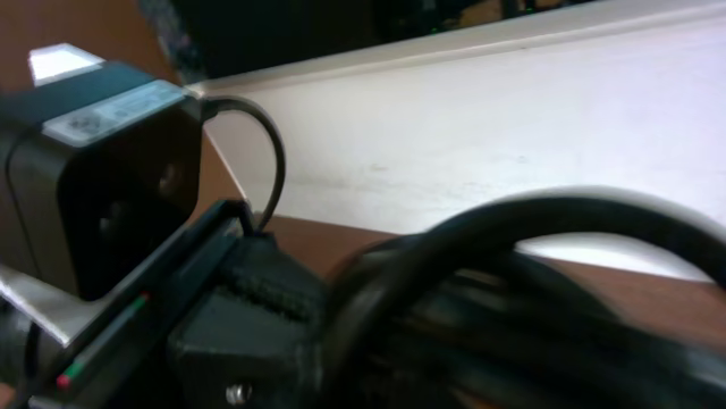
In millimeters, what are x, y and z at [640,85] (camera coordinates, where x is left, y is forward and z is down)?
(-332, 432, -138)

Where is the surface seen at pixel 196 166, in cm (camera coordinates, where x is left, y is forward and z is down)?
(4.8, 10.7, -1.1)

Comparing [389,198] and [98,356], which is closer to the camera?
[98,356]

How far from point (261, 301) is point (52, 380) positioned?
0.05 m

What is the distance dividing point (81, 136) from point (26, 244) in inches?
1.24

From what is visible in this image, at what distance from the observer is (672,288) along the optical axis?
1.738ft

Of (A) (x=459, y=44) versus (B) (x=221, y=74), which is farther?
(B) (x=221, y=74)

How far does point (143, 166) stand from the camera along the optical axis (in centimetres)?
8.4

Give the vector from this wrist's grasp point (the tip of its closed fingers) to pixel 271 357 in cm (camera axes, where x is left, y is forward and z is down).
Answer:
(2.4, 0.5, 0.7)

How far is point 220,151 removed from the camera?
1028mm

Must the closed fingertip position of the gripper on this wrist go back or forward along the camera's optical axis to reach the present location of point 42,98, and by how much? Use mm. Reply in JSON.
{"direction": "back", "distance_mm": 24}

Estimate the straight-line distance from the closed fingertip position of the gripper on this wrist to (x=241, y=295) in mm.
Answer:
44

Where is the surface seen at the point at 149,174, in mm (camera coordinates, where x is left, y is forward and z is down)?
(50, 87, -7)

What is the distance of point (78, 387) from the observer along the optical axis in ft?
0.29

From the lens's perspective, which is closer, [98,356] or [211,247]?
[98,356]

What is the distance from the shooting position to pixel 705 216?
474mm

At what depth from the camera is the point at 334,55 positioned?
747 mm

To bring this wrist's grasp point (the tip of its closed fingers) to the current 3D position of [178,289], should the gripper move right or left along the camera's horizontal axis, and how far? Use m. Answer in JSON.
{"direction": "left", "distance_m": 0.057}

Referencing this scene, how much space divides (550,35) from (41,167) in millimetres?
529

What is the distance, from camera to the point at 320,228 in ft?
3.10

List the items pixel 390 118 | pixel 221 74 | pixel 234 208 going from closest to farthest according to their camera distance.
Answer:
pixel 234 208 < pixel 390 118 < pixel 221 74

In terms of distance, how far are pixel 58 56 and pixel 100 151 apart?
60 mm

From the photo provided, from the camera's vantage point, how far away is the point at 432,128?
622 millimetres

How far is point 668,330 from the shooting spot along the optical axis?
1.588ft

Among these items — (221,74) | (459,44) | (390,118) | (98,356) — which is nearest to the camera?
(98,356)

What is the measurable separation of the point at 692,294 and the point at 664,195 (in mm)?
154

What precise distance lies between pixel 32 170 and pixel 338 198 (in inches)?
31.75
